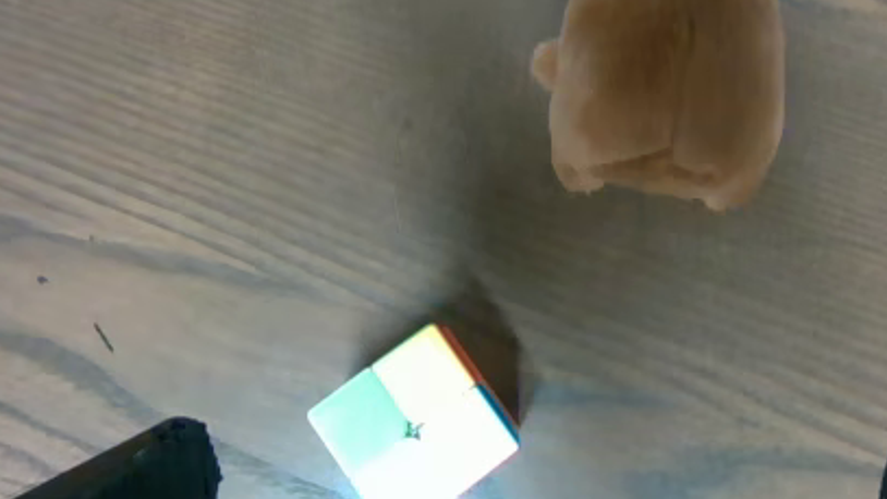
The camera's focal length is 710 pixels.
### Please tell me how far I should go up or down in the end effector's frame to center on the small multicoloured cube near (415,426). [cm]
Down by 8.8 cm

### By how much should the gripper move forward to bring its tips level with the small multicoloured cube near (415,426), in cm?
Around 10.0 cm

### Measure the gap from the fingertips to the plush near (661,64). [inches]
Around 6.3 in

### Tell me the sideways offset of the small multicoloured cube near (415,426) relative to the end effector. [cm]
Left by 3.9 cm

